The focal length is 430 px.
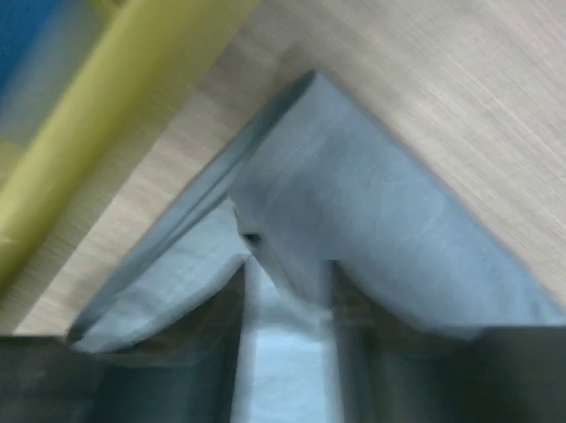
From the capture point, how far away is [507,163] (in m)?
0.222

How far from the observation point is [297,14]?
0.628ft

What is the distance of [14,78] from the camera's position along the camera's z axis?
183 millimetres

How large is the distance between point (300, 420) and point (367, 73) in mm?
217

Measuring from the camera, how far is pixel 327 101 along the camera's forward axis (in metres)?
0.205

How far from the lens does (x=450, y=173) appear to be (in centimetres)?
22.2

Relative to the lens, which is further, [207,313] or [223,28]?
[223,28]

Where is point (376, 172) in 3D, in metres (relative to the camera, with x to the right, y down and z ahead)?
(0.048, -0.020, 0.219)

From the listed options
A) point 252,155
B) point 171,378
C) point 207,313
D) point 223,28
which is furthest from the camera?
point 252,155

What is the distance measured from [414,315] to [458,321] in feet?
0.095

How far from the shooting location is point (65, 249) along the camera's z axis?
0.225 m

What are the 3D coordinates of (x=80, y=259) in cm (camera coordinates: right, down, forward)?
(-10.6, 2.5, 22.8)

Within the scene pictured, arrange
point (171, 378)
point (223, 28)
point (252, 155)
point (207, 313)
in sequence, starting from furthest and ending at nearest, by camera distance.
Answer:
point (252, 155) → point (223, 28) → point (207, 313) → point (171, 378)

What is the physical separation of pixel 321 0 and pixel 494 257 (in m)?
0.168

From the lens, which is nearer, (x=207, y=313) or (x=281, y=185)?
(x=207, y=313)

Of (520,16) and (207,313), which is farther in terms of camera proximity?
(520,16)

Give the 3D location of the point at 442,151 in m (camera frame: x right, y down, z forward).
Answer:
(0.082, -0.031, 0.218)

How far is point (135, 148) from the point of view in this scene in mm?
209

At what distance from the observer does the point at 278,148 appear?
21.2cm

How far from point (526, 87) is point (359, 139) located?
87 millimetres

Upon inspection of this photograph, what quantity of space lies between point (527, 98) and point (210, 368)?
0.215m

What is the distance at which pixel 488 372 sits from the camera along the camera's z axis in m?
0.032

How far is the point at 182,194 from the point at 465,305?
176mm
